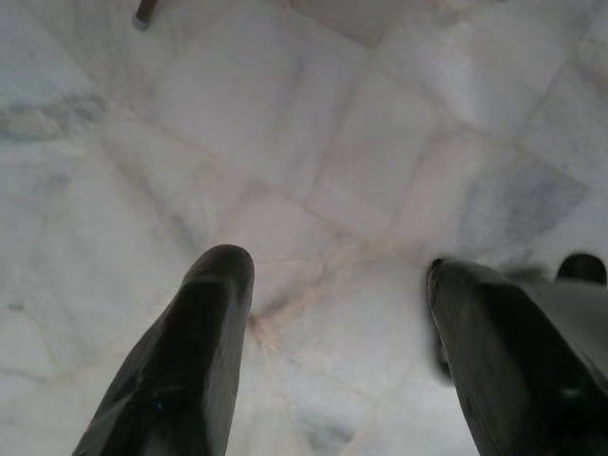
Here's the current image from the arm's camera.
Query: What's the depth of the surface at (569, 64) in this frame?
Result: ~0.615 m
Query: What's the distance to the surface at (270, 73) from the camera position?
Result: ~0.673 m
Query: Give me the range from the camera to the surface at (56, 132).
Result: ~0.727 m
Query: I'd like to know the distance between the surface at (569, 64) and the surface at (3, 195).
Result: ~1.033 m
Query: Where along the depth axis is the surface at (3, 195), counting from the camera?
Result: ~0.737 m
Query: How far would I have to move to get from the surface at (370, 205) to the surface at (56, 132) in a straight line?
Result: ~0.604 m
